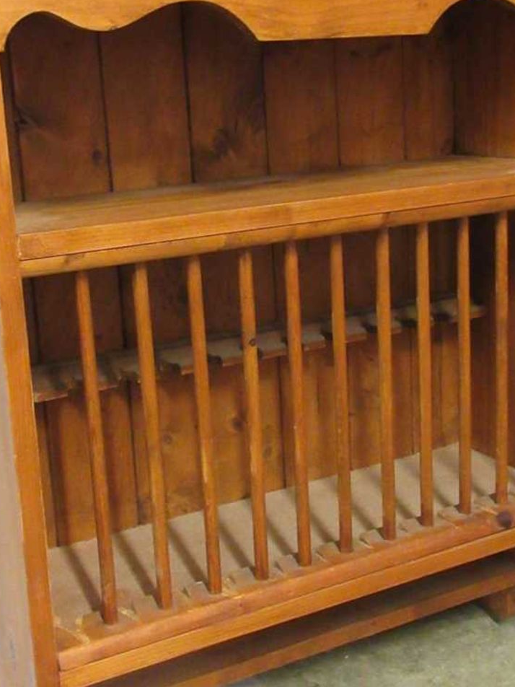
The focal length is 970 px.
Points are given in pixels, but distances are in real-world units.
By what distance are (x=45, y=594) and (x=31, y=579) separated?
0.03 meters

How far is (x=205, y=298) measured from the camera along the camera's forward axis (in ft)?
4.38

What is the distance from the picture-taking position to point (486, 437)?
5.04 feet

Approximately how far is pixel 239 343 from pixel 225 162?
25 cm

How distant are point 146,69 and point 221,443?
1.74 ft

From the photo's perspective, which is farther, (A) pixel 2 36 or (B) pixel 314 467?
(B) pixel 314 467

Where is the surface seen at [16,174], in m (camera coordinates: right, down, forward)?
(-0.29, -0.21, 1.17)

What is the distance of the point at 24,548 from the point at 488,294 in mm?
825

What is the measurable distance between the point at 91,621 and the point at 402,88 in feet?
2.79

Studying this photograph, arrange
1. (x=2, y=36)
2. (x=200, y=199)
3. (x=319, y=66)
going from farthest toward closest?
(x=319, y=66), (x=200, y=199), (x=2, y=36)

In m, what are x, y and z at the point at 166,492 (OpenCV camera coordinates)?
(-0.12, 0.20, 1.33)

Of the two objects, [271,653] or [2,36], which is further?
[271,653]

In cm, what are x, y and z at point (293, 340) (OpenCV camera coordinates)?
(4, 0, 114)

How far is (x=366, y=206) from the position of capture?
1103 mm

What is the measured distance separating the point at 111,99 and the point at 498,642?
96 centimetres

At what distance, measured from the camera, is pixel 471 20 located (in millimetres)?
1383

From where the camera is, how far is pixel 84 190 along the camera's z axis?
123cm

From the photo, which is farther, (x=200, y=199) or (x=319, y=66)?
(x=319, y=66)

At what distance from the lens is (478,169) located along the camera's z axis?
1284 millimetres

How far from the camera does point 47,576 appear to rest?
1022mm

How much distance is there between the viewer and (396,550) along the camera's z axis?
4.09 ft

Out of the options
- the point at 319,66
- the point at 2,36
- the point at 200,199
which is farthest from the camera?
the point at 319,66

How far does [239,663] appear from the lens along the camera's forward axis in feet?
4.14
